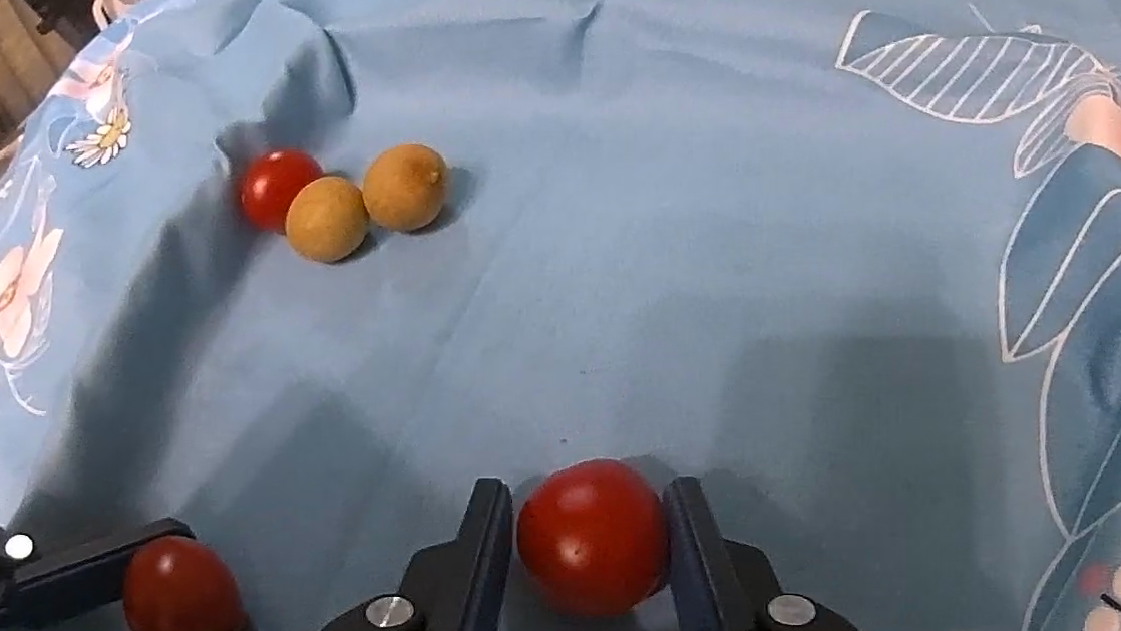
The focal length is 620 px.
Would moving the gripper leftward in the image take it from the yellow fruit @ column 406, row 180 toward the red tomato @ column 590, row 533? no
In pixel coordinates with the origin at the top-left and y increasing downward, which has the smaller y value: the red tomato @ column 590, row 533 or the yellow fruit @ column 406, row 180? the yellow fruit
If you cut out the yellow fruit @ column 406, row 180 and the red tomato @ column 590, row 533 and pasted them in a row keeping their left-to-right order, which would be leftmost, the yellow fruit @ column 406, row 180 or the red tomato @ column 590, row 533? the yellow fruit
